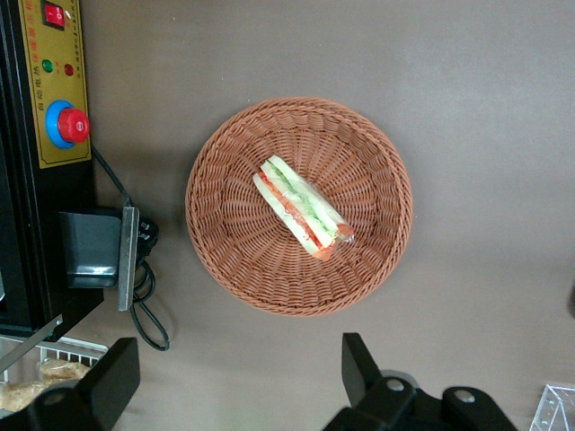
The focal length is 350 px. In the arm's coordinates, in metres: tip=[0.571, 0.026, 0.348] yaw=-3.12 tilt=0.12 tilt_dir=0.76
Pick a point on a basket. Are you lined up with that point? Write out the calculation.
Basket: at (334, 147)
Spot straight below the gripper: (297, 212)
Gap right in the picture ~ 0.044 m
Gap up in the picture ~ 0.069 m
Picture right, in the arm's axes = (cos(yaw), sin(yaw)) = (cos(-3.12), sin(-3.12)) = (-1.000, -0.022)
Picture up, in the arm's axes = (-sin(yaw), cos(yaw)) = (0.022, -1.000)
Move = gap right * picture right + gap up * picture up = 0.044 * (-1.000, -0.022) + 0.069 * (0.022, -1.000) = (-0.042, -0.070) m
New position = tip + move = (0.571, 0.026) + (-0.042, -0.070) = (0.529, -0.044) m
Length of the move = sqrt((-0.042)**2 + (-0.070)**2) = 0.082 m
Lined up (within 0.02 m)? 0.082 >= 0.02, so no
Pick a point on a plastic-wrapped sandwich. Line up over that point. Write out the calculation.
Plastic-wrapped sandwich: at (306, 213)
Spot straight below the gripper: (297, 212)
Gap right in the picture ~ 0.010 m
Gap up in the picture ~ 0.000 m
Picture right, in the arm's axes = (cos(yaw), sin(yaw)) = (cos(-3.12), sin(-3.12)) = (-1.000, -0.022)
Picture up, in the arm's axes = (-sin(yaw), cos(yaw)) = (0.022, -1.000)
Move = gap right * picture right + gap up * picture up = 0.010 * (-1.000, -0.022) + 0.000 * (0.022, -1.000) = (-0.010, 0.000) m
New position = tip + move = (0.571, 0.026) + (-0.010, 0.000) = (0.561, 0.026) m
Length of the move = sqrt((-0.010)**2 + 0.000**2) = 0.010 m
Already lined up (within 0.02 m)? 0.010 < 0.02, so yes
